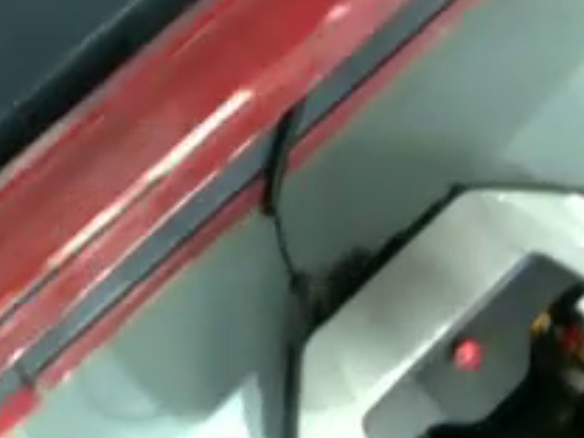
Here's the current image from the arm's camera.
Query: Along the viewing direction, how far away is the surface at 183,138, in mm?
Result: About 235 mm
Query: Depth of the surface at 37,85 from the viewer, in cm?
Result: About 20.8 cm
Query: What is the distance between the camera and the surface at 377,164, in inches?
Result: About 47.6 in
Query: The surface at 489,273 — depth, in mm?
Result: About 1011 mm
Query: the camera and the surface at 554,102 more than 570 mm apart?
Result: Yes
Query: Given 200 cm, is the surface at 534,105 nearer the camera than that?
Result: Yes
